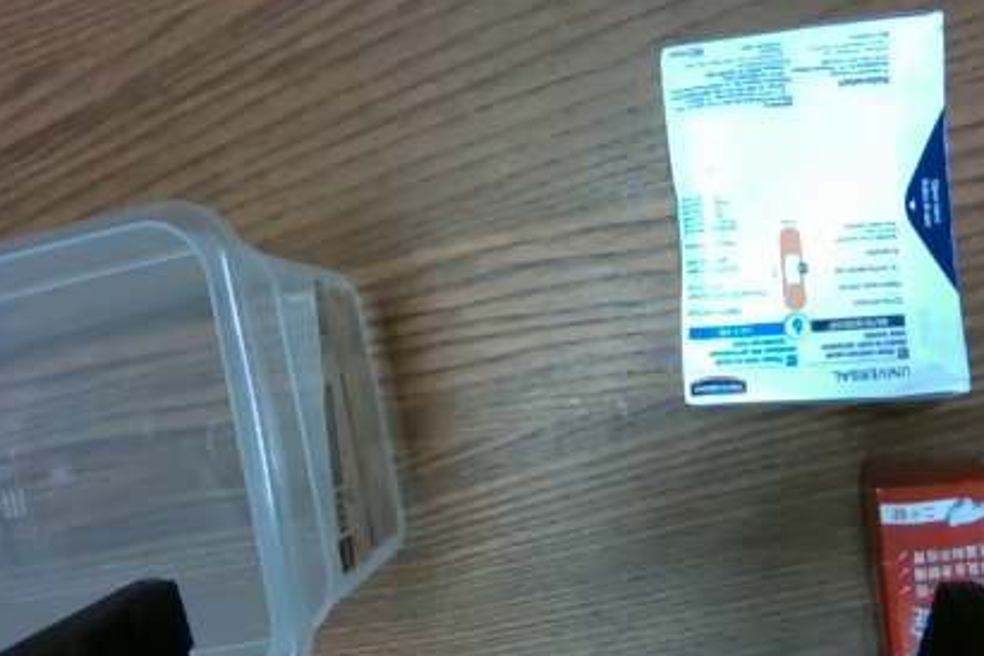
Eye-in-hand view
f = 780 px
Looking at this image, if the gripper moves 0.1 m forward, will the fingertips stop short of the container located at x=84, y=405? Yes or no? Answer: Yes
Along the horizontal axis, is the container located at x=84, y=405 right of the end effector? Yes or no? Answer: No
